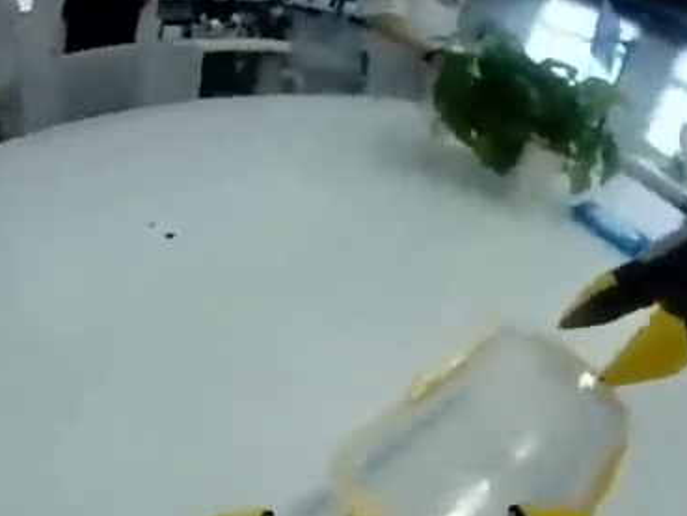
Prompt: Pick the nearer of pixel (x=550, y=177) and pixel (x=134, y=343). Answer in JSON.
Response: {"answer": "pixel (x=134, y=343)"}

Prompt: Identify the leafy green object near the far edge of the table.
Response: It is a plant with green leaves.

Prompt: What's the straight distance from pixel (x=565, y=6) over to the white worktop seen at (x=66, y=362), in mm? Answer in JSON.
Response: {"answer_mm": 5804}

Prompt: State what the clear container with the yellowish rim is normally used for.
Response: Holding or storing things.

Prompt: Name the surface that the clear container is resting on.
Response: The white table.

